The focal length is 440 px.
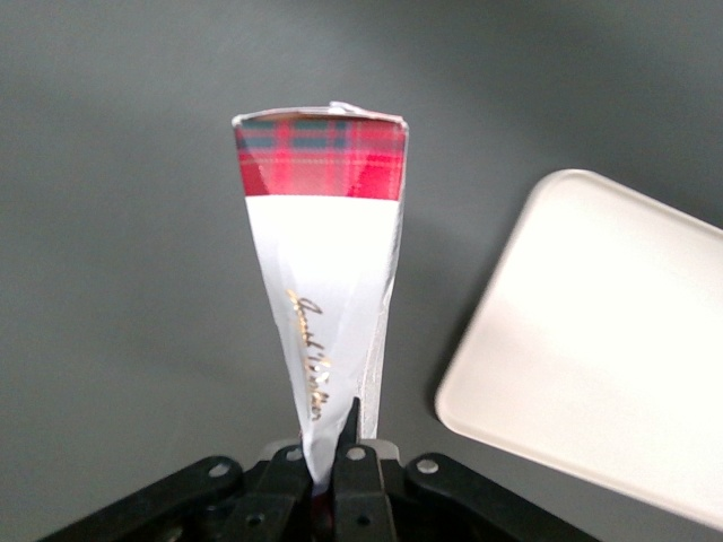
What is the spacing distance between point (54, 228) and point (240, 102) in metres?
0.198

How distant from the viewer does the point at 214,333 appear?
40.5cm

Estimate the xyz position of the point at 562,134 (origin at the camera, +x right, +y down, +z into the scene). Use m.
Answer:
(0.166, -0.120, 0.367)

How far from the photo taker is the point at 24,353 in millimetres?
408

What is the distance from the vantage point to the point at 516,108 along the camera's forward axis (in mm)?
362

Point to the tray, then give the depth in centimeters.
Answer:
[588,340], 40.7 centimeters

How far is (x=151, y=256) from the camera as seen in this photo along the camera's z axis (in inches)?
15.26

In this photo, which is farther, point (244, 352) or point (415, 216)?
point (244, 352)

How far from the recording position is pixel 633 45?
35.1 cm

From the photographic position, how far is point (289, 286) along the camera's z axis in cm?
11.1

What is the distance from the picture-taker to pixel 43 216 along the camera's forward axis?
37.8 centimetres

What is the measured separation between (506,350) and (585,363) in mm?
77

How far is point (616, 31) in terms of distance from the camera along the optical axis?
13.74 inches

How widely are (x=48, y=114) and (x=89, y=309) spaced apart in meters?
0.169

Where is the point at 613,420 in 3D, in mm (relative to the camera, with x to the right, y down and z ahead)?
(243, 140, 425)

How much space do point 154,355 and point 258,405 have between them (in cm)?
10.8

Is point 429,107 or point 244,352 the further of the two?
point 244,352

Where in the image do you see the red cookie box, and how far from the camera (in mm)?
[329,283], 110 mm
